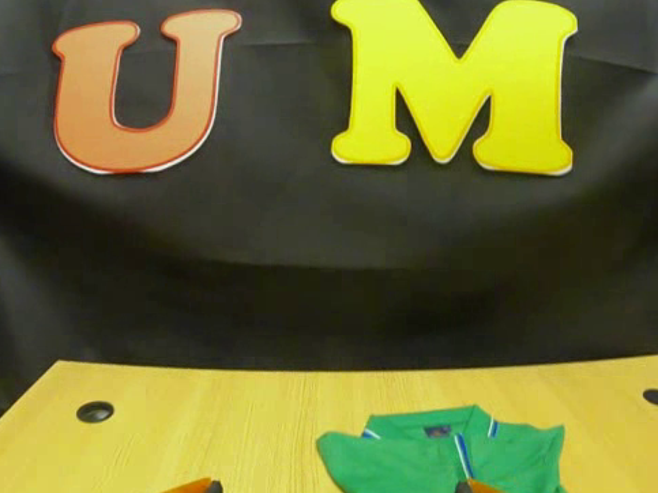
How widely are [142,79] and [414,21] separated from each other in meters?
0.40

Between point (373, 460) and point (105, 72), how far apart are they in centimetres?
70.5

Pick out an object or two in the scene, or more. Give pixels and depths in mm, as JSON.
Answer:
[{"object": "table", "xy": [179, 444], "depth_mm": 466}]

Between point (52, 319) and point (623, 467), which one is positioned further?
point (52, 319)

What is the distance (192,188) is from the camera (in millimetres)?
585

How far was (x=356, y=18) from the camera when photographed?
1.718ft

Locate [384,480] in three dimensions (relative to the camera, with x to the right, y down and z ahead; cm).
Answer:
(5.7, 27.3, 38.9)

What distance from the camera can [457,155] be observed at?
0.57m

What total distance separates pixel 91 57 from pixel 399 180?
518 millimetres

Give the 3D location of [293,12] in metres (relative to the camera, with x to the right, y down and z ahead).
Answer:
(-0.052, -0.378, 0.537)

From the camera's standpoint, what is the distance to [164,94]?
1.862ft

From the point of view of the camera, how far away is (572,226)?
1.914 feet

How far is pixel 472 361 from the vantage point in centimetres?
64.3

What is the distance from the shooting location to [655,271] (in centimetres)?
61.4

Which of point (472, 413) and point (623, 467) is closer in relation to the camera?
point (623, 467)

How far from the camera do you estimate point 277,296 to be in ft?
2.03

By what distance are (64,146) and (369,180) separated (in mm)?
465
